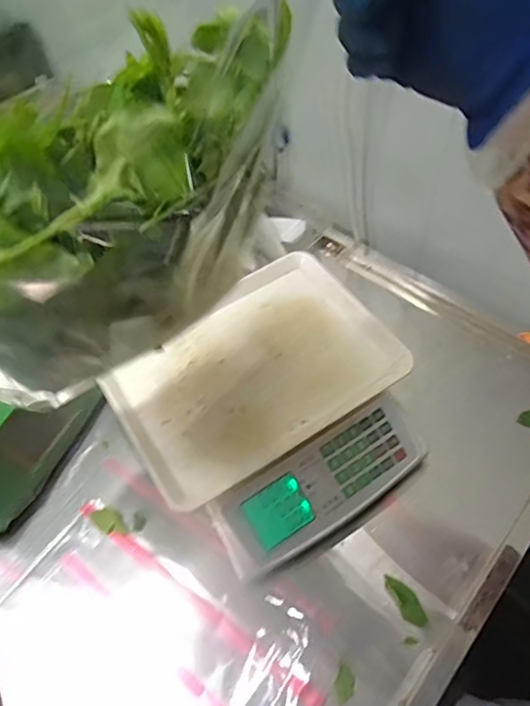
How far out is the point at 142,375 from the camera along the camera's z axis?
562 millimetres

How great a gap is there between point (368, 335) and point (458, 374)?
0.160 m

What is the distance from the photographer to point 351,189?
70.4 centimetres

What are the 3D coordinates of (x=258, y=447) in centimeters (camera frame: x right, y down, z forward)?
(-0.7, 9.2, 52.2)

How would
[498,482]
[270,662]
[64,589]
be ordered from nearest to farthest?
[270,662], [64,589], [498,482]

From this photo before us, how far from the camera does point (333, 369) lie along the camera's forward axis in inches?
22.08

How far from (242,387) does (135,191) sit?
1.100 ft

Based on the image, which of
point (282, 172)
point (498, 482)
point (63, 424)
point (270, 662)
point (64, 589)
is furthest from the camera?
point (282, 172)

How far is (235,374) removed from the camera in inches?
22.12

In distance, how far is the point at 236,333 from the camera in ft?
1.935

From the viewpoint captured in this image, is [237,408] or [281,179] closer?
[237,408]

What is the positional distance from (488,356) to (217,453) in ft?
1.170

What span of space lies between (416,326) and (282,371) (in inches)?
8.76

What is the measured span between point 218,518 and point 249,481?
0.045 m

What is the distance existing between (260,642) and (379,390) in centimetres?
26.2

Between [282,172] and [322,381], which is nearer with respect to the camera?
[322,381]

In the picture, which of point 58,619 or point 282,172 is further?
point 282,172

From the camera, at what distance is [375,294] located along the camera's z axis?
2.377 feet

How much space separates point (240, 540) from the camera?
50.2 centimetres

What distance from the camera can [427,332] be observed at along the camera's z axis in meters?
0.678

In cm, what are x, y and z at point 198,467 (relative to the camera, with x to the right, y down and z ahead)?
(-6.2, 10.8, 50.5)

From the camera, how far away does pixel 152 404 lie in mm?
546

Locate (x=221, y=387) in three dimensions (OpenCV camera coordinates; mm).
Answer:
(-45, 36, 554)
